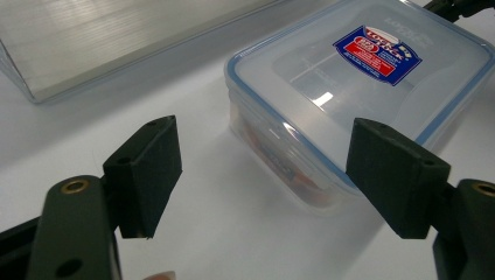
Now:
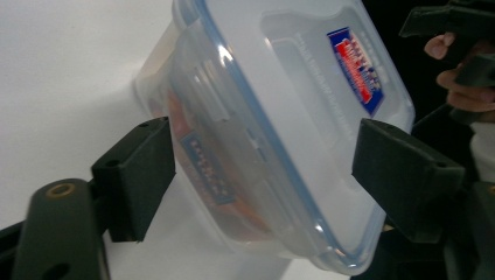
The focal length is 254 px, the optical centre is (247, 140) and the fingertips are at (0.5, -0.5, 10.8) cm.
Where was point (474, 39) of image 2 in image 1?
out of view
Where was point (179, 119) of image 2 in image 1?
[252, 135]
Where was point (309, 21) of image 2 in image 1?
[314, 44]
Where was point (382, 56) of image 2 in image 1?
[422, 24]
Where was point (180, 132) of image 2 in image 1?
[256, 142]
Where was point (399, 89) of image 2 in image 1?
[461, 40]
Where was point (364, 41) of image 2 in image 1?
[390, 24]
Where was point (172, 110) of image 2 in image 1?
[247, 131]
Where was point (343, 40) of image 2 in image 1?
[354, 39]
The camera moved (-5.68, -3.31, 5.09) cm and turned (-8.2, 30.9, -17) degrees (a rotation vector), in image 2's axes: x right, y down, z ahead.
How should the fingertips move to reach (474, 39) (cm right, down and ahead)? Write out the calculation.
Match in image 1: out of view, so can't triangulate
Depth: about 23.6 cm
Right of the camera: about 21.3 cm
Down from the camera: about -9.5 cm
Offset = (right, down, depth) - fingertips = (21.3, -9.5, 23.6) - (0.5, -0.5, 10.8) = (20.8, -9.0, 12.8) cm
Between the fingers? no
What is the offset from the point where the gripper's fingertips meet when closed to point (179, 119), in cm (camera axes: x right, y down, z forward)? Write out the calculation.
Match in image 1: (252, 135)
Lens distortion: small
With the camera's turn undone = (252, 135) rotated by (8.2, -30.9, 17) degrees = (111, 73)
Disparity in x = 111 - 179 = -68 px
Pixels from centre = 111 - 247 = -136 px
Depth = (focal length * move right - pixels from centre * move ahead) / disparity = (254 * (-5.68) - (-136) * 5.09) / (-68) = (-1442.72 - (-692.24)) / (-68) = -750.48 / (-68) = 11.0 cm
Right of the camera = (x - centre x) * depth / focal length = (179 - 247) * 11.0 / 254 = -2.9 cm
Down from the camera = (y - centre y) * depth / focal length = (119 - 140) * 11.0 / 254 = -0.9 cm
Offset = (right, down, depth) - fingertips = (-2.9, -0.9, 11.0) - (0.5, -0.5, 10.8) = (-3.4, -0.4, 0.2) cm
Between the fingers? maybe
